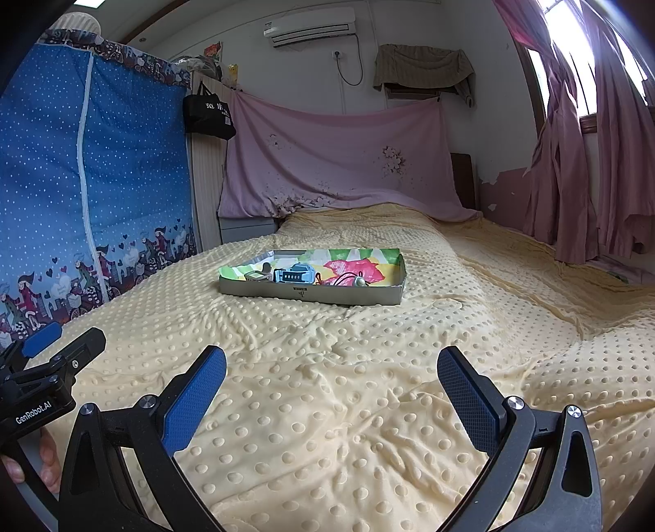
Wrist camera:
Q1. Say whether pixel 203,238 sits closer to the lens than pixel 308,301 does.
A1. no

Q2. Using depth, how far is pixel 267,66 from pixel 324,194?
A2. The Euclidean distance from pixel 267,66 to pixel 324,194 measures 145 cm.

Q3. What is the distance between the camera and pixel 336,463?
A3. From the lens, pixel 336,463 is about 15 cm away.

Q4. Work out how far pixel 267,66 is from the camera's viewpoint.
A4. Pixel 267,66 is at a depth of 163 cm.

Q5. Pick the farther one: pixel 324,194 or pixel 543,272.
A5. Given pixel 324,194 and pixel 543,272, the farther one from the lens is pixel 324,194.

Q6. How far back from the lens is pixel 322,132?
A6. From the viewpoint of this photo, pixel 322,132 is 172 cm away.

Q7. I'd like to know the distance between pixel 336,463 and pixel 308,301.
A7. The vector from pixel 336,463 to pixel 308,301 has a length of 29 cm.

